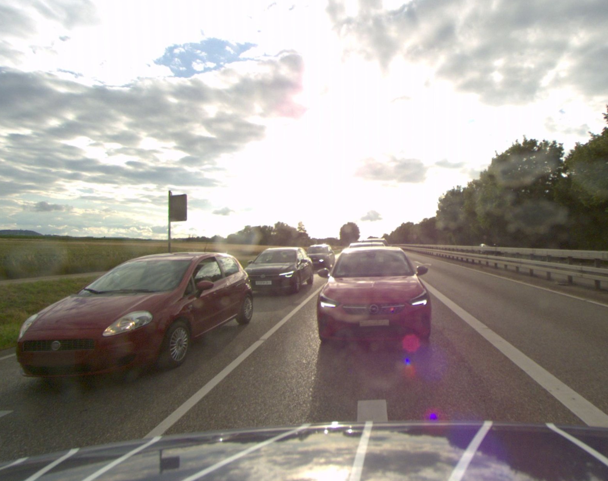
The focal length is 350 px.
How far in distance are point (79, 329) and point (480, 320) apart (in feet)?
21.2

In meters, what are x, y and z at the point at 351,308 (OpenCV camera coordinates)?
(0.67, 0.93, 4.75)

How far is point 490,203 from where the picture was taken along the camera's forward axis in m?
42.2

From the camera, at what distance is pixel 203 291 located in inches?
241

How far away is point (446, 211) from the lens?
68587mm

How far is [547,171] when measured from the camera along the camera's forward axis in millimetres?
34080

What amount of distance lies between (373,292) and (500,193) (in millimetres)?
39884

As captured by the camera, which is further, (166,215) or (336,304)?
(166,215)

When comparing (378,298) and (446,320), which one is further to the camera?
(446,320)

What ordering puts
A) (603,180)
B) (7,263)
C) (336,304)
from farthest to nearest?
(603,180) > (7,263) > (336,304)

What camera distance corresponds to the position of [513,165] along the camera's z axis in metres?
37.7

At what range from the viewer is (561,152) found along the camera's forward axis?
3438cm

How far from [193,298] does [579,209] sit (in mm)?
31352

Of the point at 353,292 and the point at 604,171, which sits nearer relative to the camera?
the point at 353,292

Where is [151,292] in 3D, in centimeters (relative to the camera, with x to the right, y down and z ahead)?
(-243, 87, 643)

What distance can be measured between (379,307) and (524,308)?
5092 mm

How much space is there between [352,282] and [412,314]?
2086mm

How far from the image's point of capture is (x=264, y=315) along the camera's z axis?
867 centimetres

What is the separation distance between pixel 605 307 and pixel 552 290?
2500 mm

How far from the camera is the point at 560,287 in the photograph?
9290 mm

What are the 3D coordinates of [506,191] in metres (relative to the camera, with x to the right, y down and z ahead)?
(23.24, -5.67, 36.99)

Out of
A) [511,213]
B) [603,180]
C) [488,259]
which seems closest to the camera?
[488,259]

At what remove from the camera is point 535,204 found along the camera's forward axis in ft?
109
